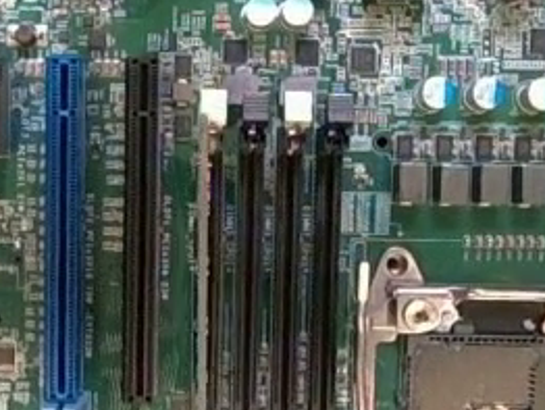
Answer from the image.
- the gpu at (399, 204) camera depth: Not in view
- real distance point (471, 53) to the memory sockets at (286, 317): 84 mm
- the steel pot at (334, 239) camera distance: Not in frame
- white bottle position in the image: Not in this picture
